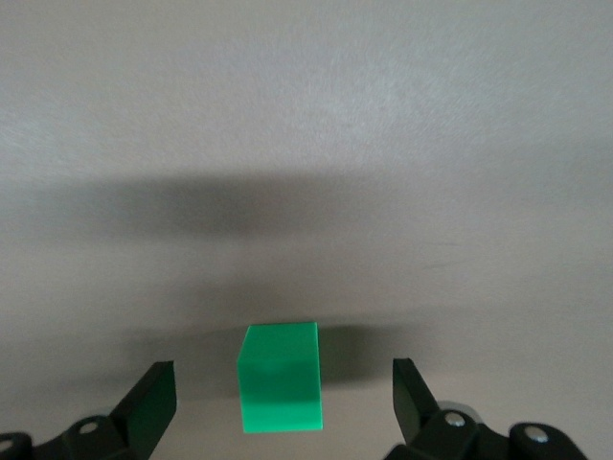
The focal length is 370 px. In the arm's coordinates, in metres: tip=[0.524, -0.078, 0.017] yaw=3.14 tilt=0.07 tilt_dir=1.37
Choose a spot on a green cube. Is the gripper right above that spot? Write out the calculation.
Green cube: pixel (281, 378)
Where the gripper would land: (284, 366)
Offset right in the image ≈ -0.001 m
Offset up in the image ≈ 0.004 m
Image right, in the arm's axes = (cos(yaw), sin(yaw)) = (cos(3.14), sin(3.14)) = (-1.000, 0.002)
Image up, in the arm's axes = (-sin(yaw), cos(yaw)) = (-0.002, -1.000)
Move = offset right × image right + offset up × image up = -0.001 × (-1.000, 0.002) + 0.004 × (-0.002, -1.000) = (0.001, -0.004) m
Goal = tip + move = (0.524, -0.078) + (0.001, -0.004) = (0.525, -0.082) m
Length of the move = √(0.001² + (-0.004)²) = 0.004 m
Lined up (within 0.02 m)? 0.004 < 0.02, so yes
